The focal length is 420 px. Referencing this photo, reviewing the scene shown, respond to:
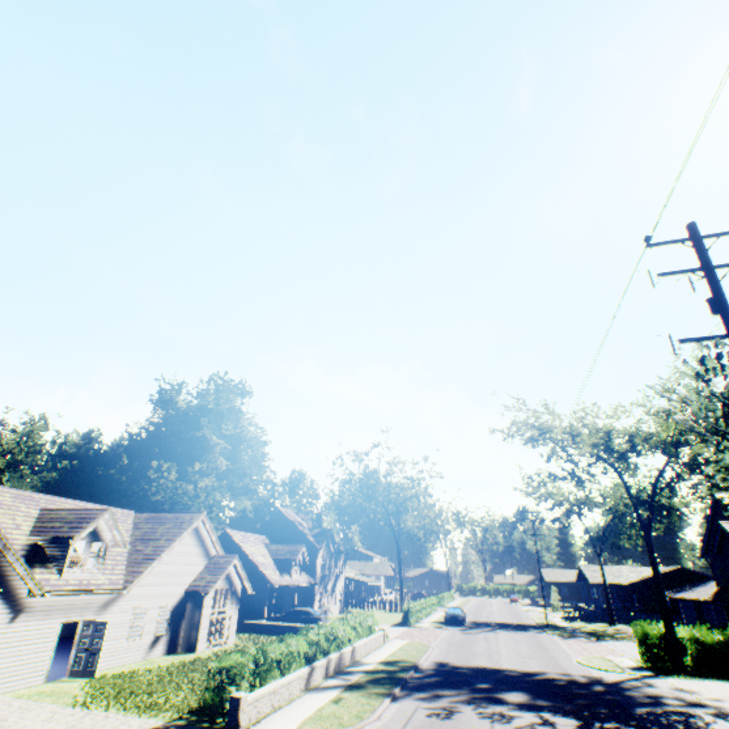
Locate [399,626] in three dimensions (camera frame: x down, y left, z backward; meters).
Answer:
(25.39, -3.25, -39.03)

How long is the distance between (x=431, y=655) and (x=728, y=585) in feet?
85.4

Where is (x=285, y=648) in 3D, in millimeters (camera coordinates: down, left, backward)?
(11800, 3293, -16502)

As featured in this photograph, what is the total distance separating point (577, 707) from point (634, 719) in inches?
74.8

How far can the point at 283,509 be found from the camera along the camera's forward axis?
157 ft

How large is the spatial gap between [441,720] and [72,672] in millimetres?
15560

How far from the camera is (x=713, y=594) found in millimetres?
34319

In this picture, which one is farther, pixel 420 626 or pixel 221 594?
pixel 420 626

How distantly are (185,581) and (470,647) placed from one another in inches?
790

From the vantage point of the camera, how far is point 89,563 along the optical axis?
1956cm

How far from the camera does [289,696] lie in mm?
15016

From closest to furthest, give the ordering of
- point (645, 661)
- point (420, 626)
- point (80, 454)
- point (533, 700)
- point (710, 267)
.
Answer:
point (710, 267)
point (533, 700)
point (645, 661)
point (420, 626)
point (80, 454)

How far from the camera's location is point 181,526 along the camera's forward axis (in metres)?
24.7

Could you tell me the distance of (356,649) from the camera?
2298cm

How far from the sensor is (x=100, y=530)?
19.4m

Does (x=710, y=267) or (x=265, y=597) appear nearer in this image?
(x=710, y=267)

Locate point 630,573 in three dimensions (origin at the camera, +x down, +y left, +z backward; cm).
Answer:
(2868, -3564, -5654)

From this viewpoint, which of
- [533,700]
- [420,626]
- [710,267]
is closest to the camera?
[710,267]

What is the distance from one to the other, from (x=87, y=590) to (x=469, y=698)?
56.6 ft

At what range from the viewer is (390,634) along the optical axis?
33.6 meters

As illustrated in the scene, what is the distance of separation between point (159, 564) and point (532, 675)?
67.8 ft

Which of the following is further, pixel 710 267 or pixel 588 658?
pixel 588 658

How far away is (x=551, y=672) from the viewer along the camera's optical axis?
21966 millimetres
